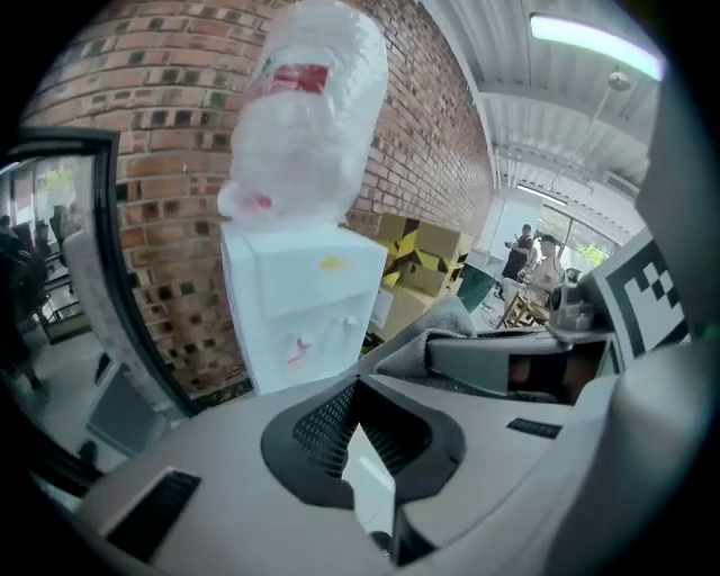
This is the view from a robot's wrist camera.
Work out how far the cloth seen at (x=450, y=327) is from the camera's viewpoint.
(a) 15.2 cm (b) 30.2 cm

a

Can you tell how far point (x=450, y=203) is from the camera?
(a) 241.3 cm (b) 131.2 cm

b

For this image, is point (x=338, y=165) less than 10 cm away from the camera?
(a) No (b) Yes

a

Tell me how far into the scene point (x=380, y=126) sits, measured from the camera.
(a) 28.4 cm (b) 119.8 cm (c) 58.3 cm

c

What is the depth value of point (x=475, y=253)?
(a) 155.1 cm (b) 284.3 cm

b

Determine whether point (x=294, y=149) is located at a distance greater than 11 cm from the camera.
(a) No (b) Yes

b

